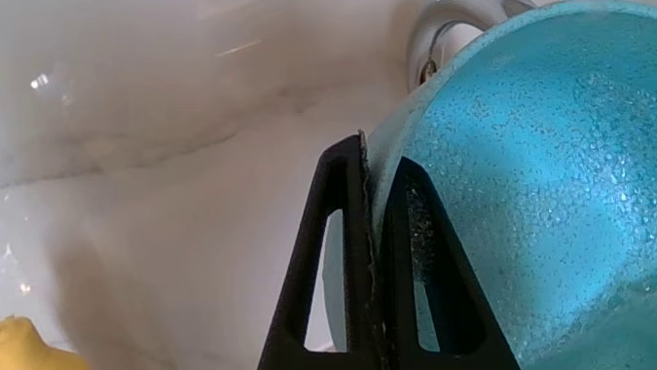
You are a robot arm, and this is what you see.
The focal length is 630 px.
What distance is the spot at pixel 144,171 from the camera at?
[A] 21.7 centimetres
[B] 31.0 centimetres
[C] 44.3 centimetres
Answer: [C]
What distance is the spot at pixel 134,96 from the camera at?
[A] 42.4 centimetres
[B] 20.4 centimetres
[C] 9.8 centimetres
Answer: [A]
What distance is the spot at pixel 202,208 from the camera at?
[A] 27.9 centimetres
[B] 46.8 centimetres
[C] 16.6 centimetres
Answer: [B]
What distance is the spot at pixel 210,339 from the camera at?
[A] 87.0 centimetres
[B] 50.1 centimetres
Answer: [B]
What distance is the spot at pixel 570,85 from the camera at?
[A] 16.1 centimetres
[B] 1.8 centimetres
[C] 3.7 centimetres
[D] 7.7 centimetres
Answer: [A]
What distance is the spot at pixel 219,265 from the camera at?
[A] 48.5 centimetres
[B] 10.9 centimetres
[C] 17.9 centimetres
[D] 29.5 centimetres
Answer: [A]
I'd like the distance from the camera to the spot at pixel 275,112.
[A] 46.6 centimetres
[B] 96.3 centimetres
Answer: [A]
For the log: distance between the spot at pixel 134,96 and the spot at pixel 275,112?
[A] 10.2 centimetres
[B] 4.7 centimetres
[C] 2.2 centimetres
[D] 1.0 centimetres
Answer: [A]
